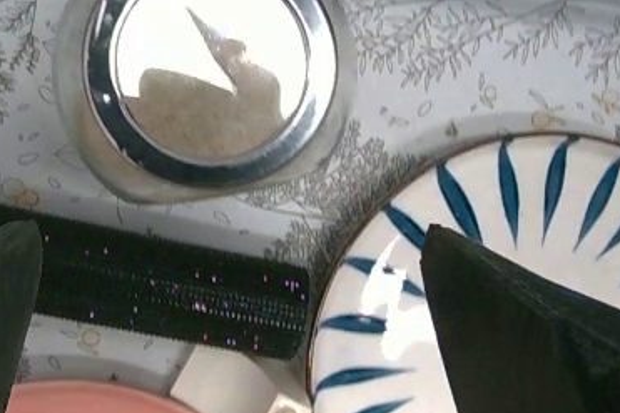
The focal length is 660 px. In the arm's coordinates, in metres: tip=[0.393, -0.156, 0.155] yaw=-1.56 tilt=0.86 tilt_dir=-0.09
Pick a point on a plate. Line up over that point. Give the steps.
Plate: pixel (587, 211)
Going straight down, the gripper lands at: (200, 197)
Offset right in the image ≈ 0.169 m
Offset up in the image ≈ -0.006 m
Image right, in the arm's axes = (cos(yaw), sin(yaw)) = (cos(-1.56), sin(-1.56)) = (0.011, -1.000)
Image up, in the arm's axes = (-sin(yaw), cos(yaw)) = (1.000, 0.011)
Move = offset right * image right + offset up * image up = 0.169 * (0.011, -1.000) + (-0.006) * (1.000, 0.011) = (-0.004, -0.169) m
New position = tip + move = (0.393, -0.156) + (-0.004, -0.169) = (0.389, -0.325) m
Length of the move = sqrt((-0.004)^2 + (-0.169)^2) = 0.169 m
Lined up before moving (within 0.02 m)? 0.169 >= 0.02, so no
